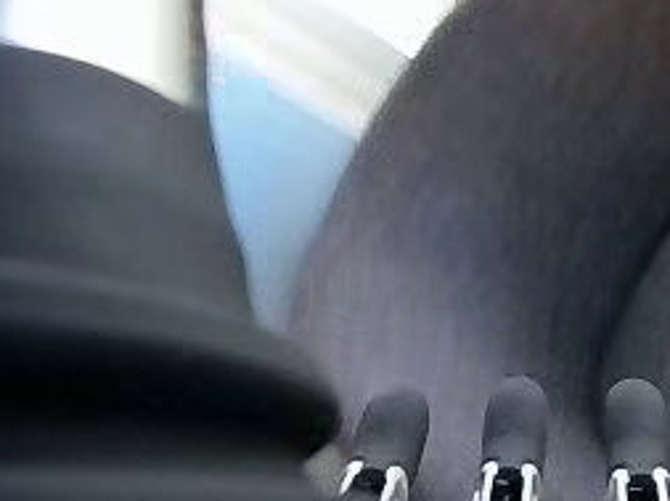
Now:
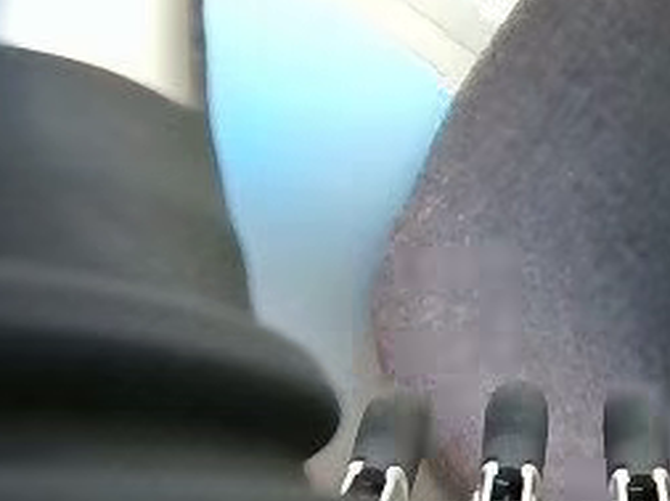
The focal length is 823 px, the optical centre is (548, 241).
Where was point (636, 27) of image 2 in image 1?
[504, 88]
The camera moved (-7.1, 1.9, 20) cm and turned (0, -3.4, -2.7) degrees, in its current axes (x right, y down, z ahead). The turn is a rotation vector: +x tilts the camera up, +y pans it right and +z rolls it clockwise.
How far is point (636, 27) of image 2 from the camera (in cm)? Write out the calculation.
In image 1: (504, 88)
Lens distortion: small
With the camera's turn undone = (504, 88) rotated by (0, 3.4, 2.7) degrees = (560, 87)
Parallax in x = 560 - 636 = -76 px
Pixels from centre = 560 - 548 = 12 px
Depth = (focal length * move right - pixels from centre * move ahead) / parallax = (823 * (-7.1) - 12 * 20) / (-76) = (-5843.3 - 240) / (-76) = -6083.3 / (-76) = 80.0 cm
